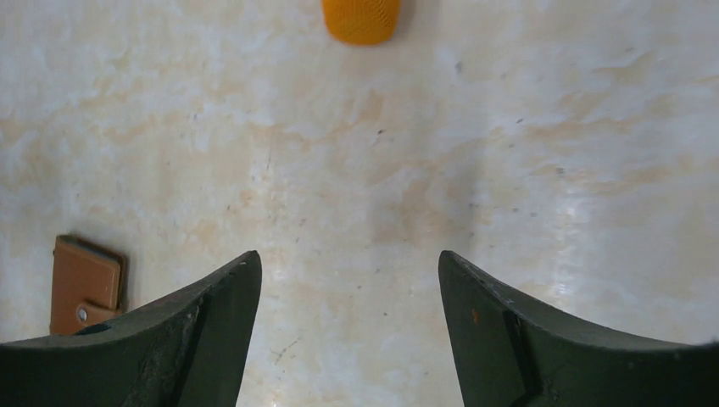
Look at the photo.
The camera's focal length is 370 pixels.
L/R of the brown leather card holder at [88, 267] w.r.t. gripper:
Left
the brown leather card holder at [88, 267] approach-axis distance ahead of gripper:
8 centimeters
